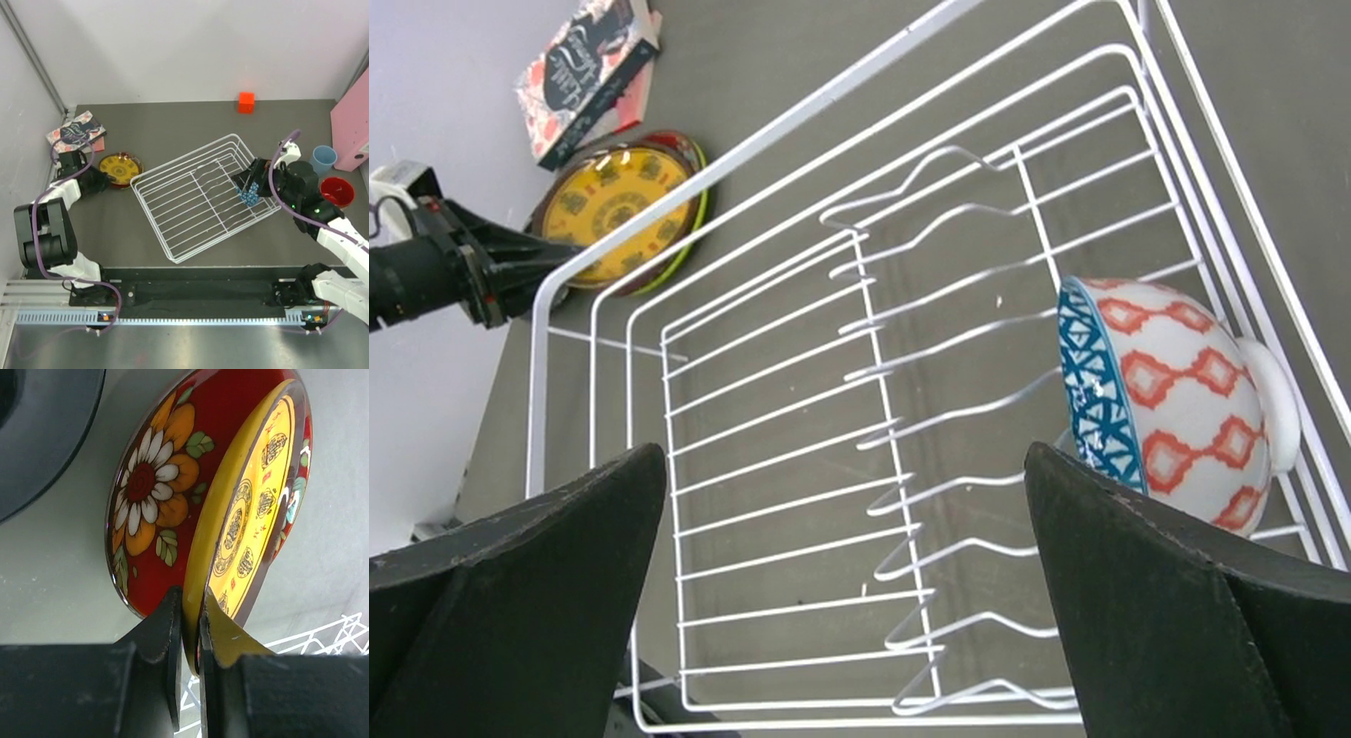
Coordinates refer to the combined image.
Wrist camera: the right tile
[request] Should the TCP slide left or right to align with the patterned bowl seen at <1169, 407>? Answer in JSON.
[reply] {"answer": "right"}
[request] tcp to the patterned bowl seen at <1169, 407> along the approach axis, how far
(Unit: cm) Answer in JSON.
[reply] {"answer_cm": 2.0}
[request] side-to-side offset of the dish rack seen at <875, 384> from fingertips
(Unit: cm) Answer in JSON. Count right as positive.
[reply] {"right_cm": 1.4}
